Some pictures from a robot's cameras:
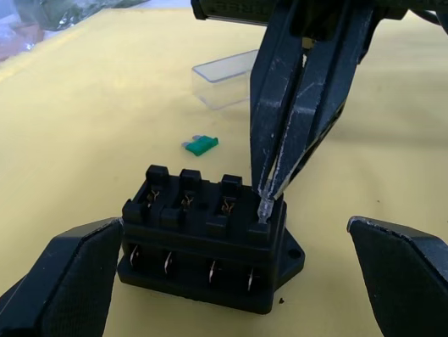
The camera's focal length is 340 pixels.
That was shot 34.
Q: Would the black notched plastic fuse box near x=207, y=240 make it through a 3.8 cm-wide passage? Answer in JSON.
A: {"result": false}
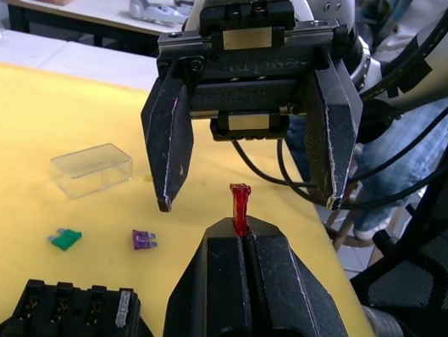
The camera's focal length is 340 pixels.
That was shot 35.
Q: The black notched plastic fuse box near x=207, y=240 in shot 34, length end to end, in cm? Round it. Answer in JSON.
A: {"result_cm": 8}
